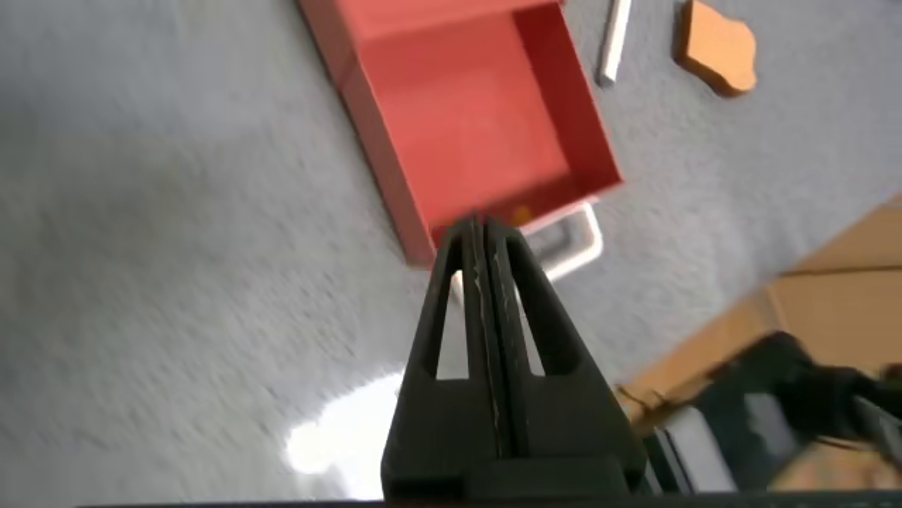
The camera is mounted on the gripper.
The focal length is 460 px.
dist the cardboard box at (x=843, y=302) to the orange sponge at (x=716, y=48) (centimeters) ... 148.9
